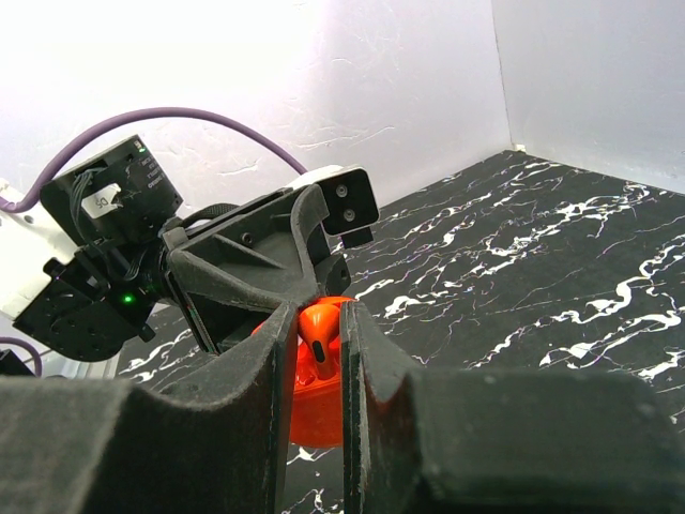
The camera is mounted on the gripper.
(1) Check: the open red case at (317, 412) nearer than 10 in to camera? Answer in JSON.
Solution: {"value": true}
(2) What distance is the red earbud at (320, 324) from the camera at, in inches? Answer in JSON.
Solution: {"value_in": 5.6}
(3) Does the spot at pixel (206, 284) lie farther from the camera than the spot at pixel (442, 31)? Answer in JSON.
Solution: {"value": false}
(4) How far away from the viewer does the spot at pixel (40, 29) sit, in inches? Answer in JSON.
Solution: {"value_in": 20.1}
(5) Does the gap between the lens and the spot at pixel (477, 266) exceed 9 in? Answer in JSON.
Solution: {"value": true}
